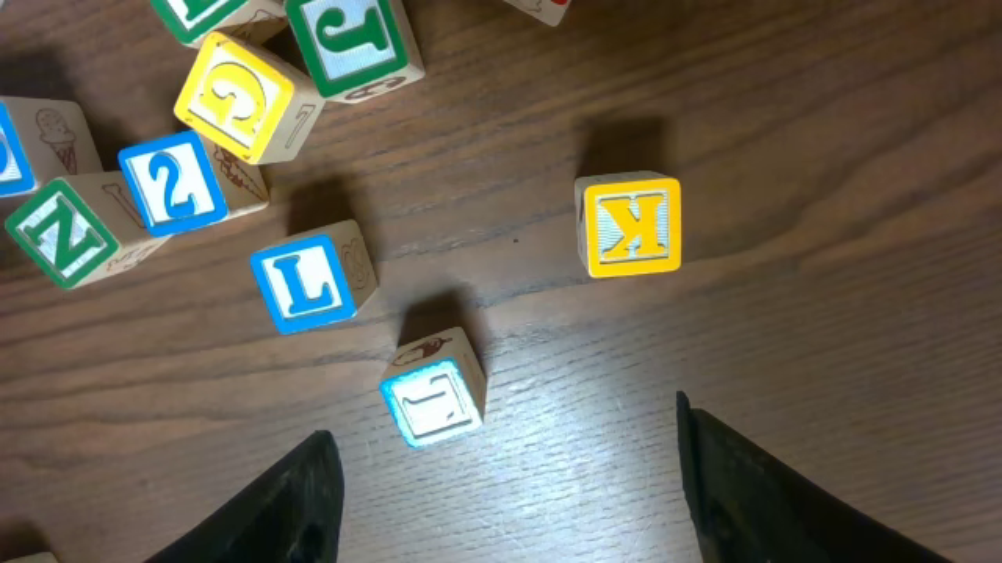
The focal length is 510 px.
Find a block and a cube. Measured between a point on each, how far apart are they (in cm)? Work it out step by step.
Block: at (47, 143), depth ~ 17.1 cm
Cube: at (628, 202), depth ~ 16.0 cm
Gap across the image ~ 19.6 cm
Depth gap = 17.1 - 16.0 = 1.1 cm
Straight-line distance = sqrt(gap across the image**2 + depth gap**2) = sqrt(19.6**2 + 1.1**2) = 19.6 cm
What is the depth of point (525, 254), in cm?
19.7
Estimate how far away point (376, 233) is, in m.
0.20
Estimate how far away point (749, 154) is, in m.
0.18
